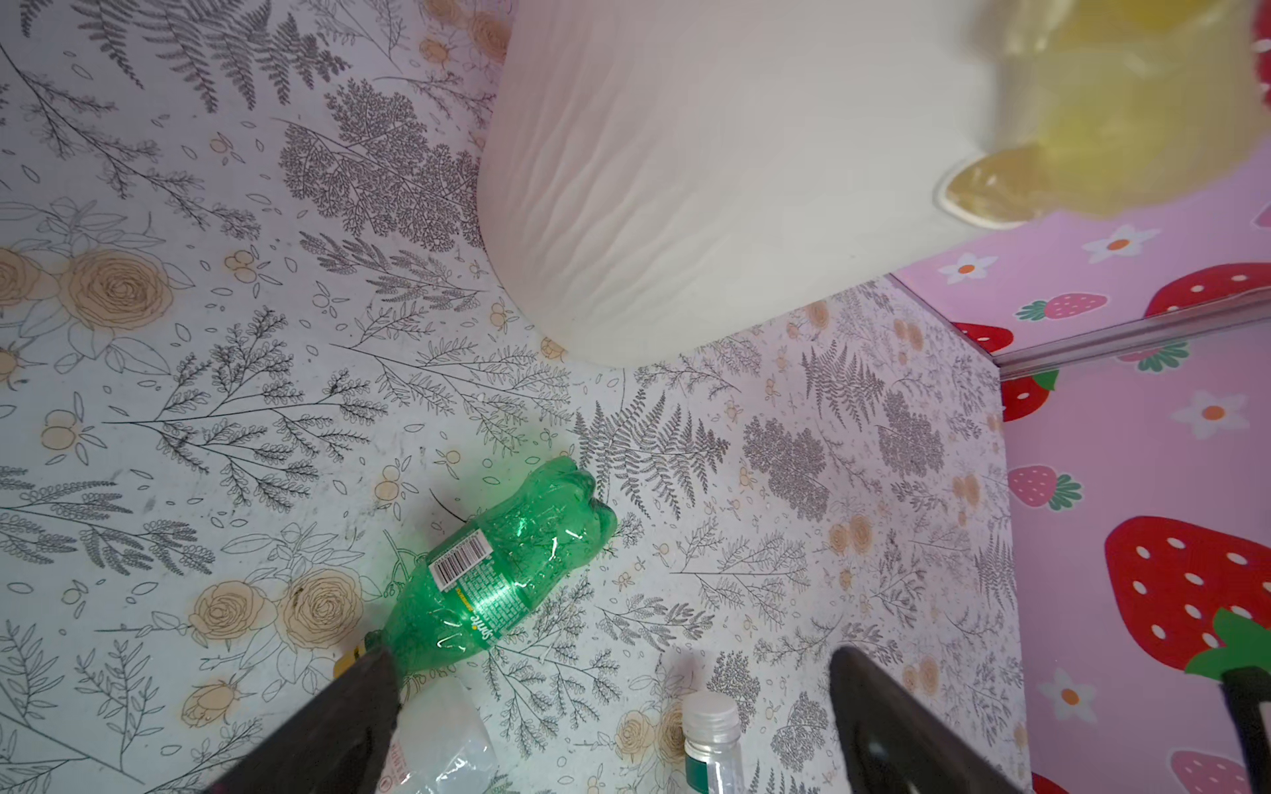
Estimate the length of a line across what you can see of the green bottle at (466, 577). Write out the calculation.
True size ≈ 5.6 cm
Opposite edges: (439, 546), (510, 628)
Apparent size = √((510 - 439)² + (628 - 546)²) = 108 px
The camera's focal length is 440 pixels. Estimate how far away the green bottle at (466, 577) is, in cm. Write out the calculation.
Distance = focal length · true size / apparent size = 440 · 5.6 / 108 = 22.8 cm
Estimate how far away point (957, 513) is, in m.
0.60
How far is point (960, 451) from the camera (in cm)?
64.0
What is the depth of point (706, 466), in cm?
39.7
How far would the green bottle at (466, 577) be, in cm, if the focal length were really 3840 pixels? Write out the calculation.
Distance = focal length · true size / apparent size = 3840 · 5.6 / 108 = 199.1 cm
